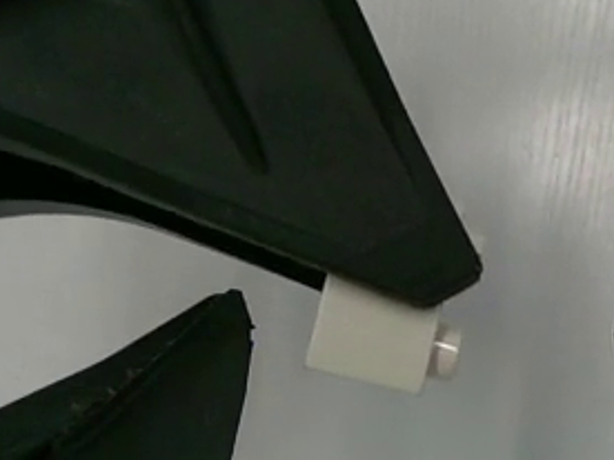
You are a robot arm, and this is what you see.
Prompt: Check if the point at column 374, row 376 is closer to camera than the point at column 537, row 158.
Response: Yes

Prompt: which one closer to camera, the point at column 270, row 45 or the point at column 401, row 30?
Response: The point at column 270, row 45

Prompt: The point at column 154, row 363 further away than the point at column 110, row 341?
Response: No

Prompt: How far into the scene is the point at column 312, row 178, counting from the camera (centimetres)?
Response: Roughly 13 centimeters

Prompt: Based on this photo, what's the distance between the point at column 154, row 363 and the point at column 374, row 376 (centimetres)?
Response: Roughly 4 centimeters

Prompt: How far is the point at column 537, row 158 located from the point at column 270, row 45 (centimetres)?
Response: Roughly 26 centimeters

